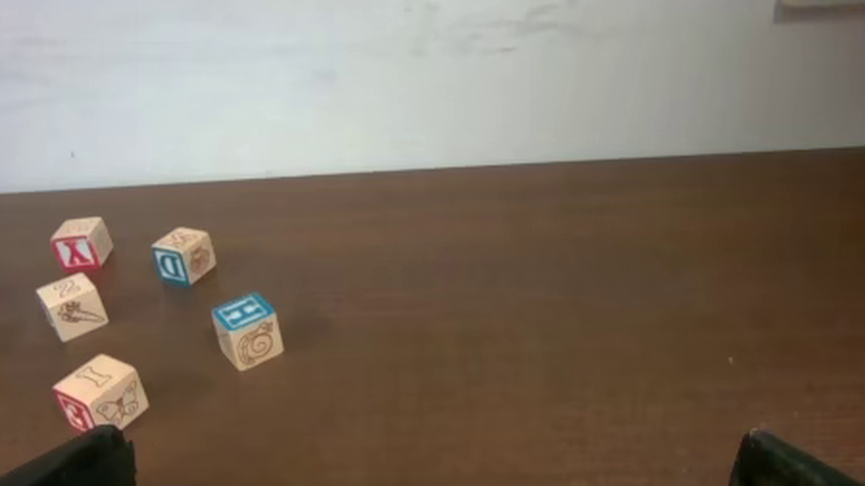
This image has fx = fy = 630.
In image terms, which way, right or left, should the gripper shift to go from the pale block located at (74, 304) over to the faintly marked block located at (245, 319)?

Right

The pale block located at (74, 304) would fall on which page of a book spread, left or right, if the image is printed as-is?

Left

